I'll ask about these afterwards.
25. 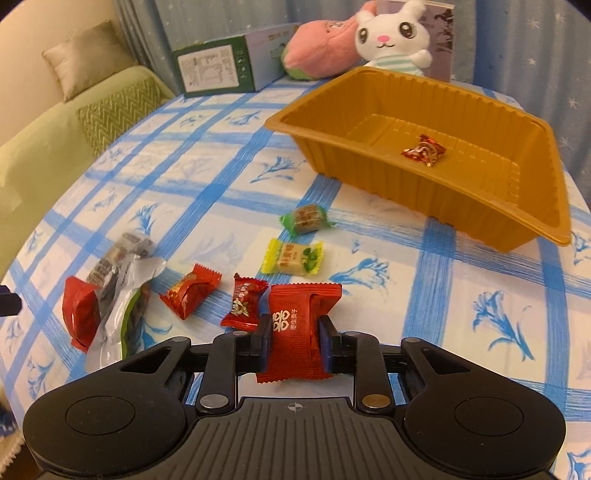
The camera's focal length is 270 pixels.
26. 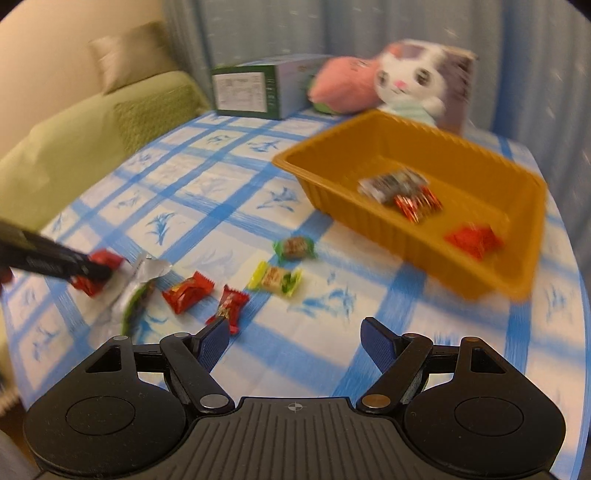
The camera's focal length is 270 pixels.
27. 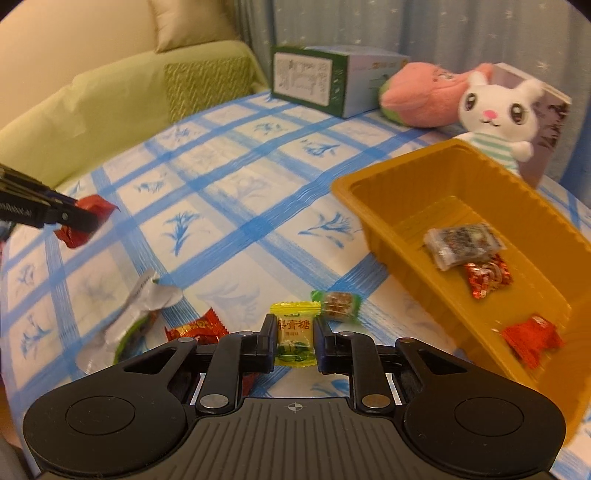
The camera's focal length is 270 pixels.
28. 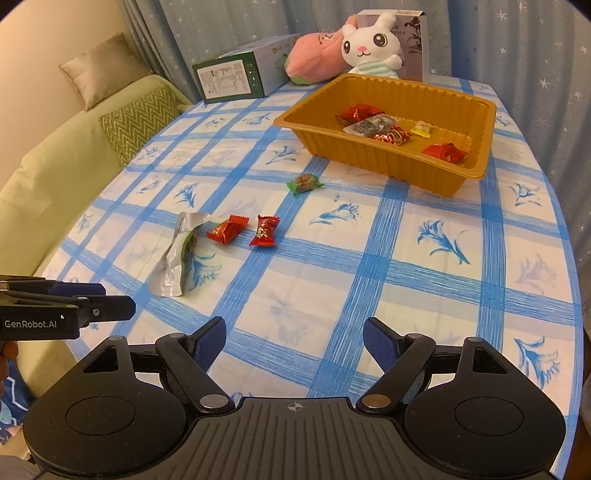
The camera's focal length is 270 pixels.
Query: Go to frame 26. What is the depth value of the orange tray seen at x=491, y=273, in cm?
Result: About 16.1 cm.
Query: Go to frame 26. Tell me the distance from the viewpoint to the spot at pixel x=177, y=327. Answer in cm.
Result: I'd estimate 22.6 cm.
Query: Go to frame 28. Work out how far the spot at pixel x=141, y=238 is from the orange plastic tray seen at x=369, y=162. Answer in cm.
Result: Somewhere around 33.2 cm.
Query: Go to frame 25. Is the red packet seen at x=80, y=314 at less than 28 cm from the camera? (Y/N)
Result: Y
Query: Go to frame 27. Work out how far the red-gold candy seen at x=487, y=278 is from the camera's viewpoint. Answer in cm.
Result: Roughly 20.6 cm.
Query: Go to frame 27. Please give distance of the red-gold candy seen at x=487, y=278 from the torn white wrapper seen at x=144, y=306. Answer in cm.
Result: The distance is about 29.4 cm.
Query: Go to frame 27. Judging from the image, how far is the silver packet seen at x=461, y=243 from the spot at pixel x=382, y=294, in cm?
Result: Approximately 9.3 cm.
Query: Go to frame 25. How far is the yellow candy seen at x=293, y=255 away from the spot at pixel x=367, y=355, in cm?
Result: Straight line: 13.2 cm.
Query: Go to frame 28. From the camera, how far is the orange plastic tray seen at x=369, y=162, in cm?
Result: Looks like 32.2 cm.
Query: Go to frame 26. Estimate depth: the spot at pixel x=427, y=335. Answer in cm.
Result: Looks like 20.1 cm.
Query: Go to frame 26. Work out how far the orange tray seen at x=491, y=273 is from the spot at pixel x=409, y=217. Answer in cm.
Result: My estimate is 13.7 cm.
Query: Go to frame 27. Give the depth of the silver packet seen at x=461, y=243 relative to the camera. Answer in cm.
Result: I'd say 22.5 cm.
